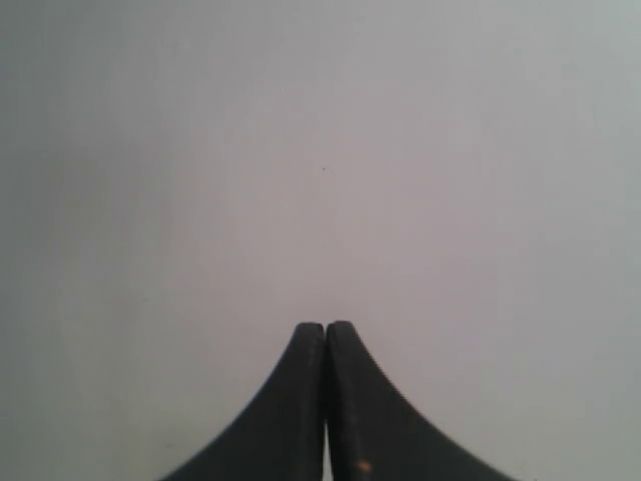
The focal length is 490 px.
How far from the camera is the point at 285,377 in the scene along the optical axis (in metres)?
0.089

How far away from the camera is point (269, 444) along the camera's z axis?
69mm

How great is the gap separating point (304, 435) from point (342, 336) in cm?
3.8

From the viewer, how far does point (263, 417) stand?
7.7 centimetres

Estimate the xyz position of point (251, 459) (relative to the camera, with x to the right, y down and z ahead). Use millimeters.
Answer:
(-9, 31, 65)

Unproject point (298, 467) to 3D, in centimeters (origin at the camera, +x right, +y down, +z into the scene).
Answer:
(-0.3, 3.1, 6.3)

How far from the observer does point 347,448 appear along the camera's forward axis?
0.229ft

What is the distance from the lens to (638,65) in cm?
32.2

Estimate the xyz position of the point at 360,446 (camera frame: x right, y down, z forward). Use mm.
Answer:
(6, 31, 68)

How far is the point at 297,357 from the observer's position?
96mm

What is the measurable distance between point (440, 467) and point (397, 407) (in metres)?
0.018

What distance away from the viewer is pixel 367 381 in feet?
0.288

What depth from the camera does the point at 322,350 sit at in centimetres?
10.1

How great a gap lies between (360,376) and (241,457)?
30 millimetres

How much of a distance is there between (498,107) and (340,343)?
0.266 meters

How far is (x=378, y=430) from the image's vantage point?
0.072m

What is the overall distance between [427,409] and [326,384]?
0.796ft
